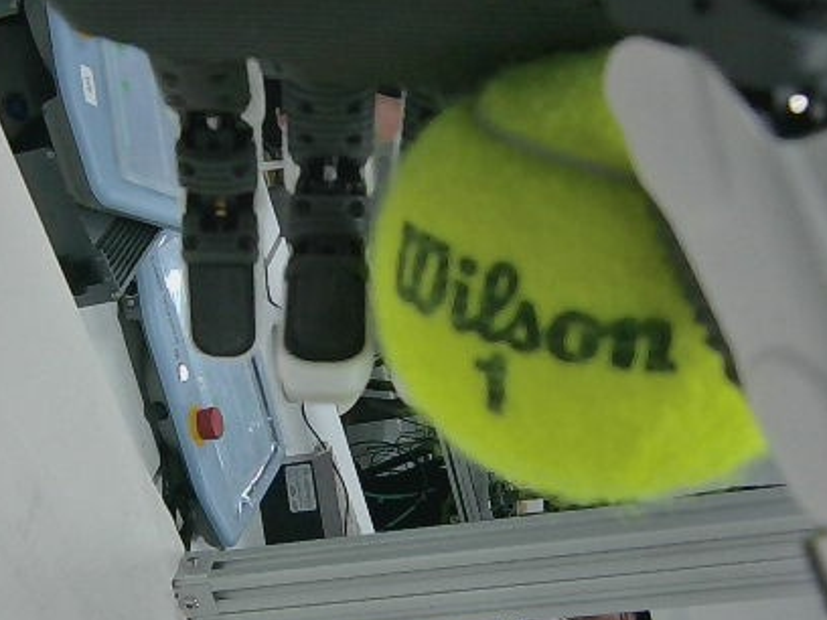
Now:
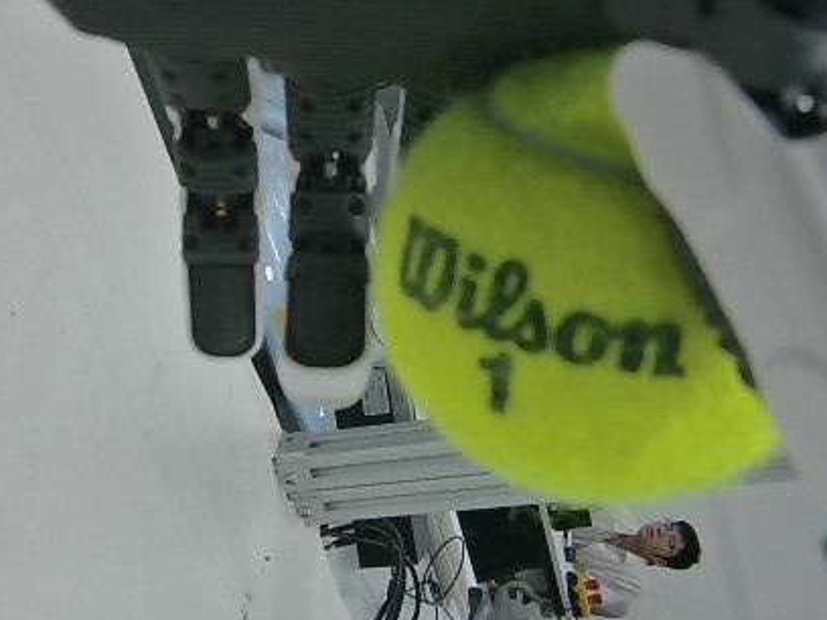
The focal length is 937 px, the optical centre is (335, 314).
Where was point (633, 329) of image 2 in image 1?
moved
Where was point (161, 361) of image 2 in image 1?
[40, 490]
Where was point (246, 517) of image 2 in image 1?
out of view
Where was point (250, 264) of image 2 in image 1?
on the gripper
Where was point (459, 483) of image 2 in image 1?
[367, 607]
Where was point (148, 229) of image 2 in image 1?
[31, 349]
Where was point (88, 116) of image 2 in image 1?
out of view
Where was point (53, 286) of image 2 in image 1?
out of view
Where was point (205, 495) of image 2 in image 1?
out of view
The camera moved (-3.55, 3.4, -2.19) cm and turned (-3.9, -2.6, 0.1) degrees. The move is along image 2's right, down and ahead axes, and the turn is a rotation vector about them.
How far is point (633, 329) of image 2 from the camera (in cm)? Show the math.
In image 1: it moved, so can't triangulate
Estimated depth ≈ 9.6 cm
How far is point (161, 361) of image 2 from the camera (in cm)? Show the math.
In image 1: (40, 490)
Lens distortion: small
Corrected for the turn = (40, 490) rotated by (3.9, 2.6, -0.1) degrees = (89, 423)
Disparity in x = 89 - 161 = -72 px
Pixels from centre = 89 - 335 = -246 px
Depth = (focal length × move right - pixels from centre × move ahead) / disparity = (937 × (-3.55) - (-246) × (-2.19)) / (-72) = (-3326.35 - 538.74) / (-72) = -3865.09 / (-72) = 53.7 cm
